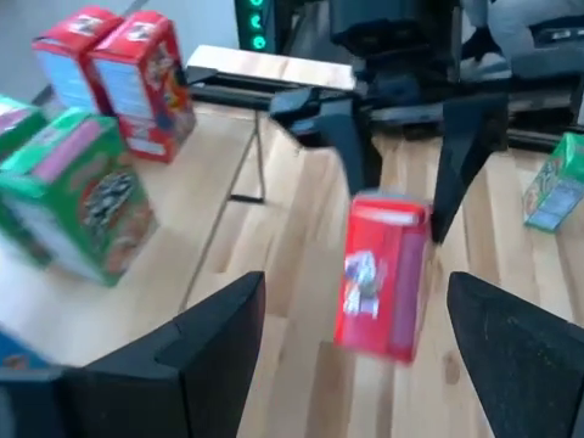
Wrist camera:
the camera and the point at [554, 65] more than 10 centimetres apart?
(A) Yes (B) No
(A)
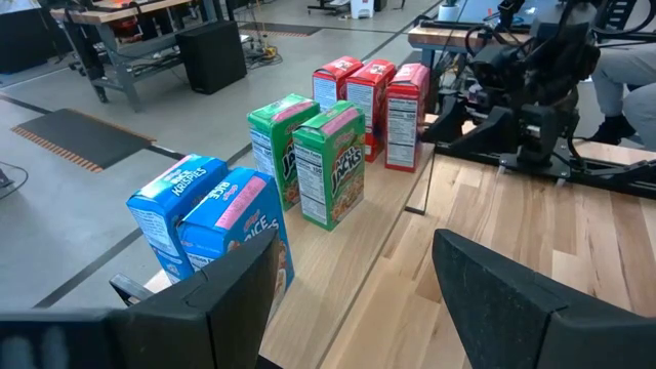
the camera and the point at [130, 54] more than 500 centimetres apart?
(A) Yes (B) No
(B)
